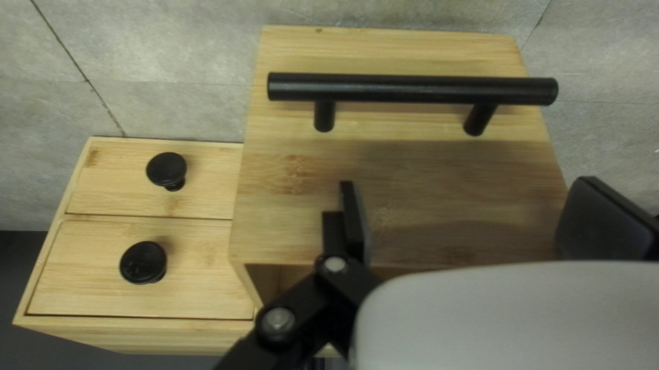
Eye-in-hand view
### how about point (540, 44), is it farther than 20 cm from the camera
Yep

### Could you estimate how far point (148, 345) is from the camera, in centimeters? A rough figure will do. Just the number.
36

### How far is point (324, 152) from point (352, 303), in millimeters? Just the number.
94

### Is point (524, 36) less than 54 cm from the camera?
Yep

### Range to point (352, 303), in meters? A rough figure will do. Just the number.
0.09

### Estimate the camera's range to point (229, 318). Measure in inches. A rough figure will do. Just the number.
10

